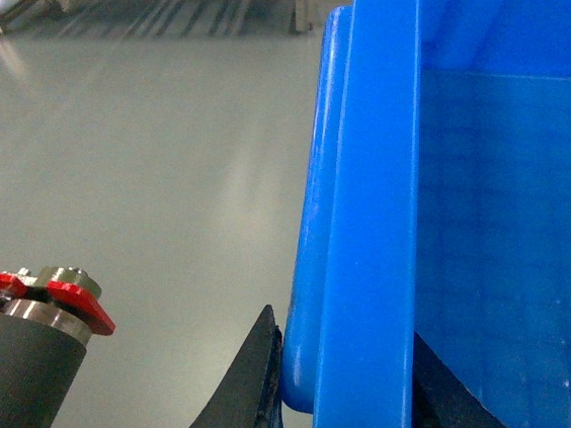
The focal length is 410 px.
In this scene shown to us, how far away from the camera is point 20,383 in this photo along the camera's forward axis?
1.151 ft

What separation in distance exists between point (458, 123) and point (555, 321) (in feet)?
0.426

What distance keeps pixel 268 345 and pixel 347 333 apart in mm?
31

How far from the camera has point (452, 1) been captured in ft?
0.739

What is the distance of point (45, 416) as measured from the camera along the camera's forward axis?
351 mm

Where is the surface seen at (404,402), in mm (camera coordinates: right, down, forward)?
(19, 30, 64)

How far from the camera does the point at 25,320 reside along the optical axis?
38.8 centimetres

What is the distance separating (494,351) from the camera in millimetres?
213

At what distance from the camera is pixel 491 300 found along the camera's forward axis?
0.729 feet

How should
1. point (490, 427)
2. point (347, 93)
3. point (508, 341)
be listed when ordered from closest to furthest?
point (490, 427)
point (347, 93)
point (508, 341)

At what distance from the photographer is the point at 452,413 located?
62 millimetres

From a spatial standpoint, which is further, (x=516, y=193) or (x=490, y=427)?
(x=516, y=193)

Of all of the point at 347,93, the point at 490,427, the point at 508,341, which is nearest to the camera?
the point at 490,427

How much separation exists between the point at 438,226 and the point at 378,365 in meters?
0.194

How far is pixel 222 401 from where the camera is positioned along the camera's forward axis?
0.221ft

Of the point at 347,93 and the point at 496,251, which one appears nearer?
the point at 347,93

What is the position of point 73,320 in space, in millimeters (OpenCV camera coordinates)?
(-216, 109, 414)

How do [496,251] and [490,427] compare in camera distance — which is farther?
[496,251]

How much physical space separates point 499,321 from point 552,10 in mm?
176

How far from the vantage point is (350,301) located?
0.068 meters

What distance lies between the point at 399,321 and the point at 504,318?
0.615 ft

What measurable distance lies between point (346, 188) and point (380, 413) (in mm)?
38

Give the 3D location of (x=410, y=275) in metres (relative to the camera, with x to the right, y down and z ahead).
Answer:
(0.021, 0.011, 0.069)
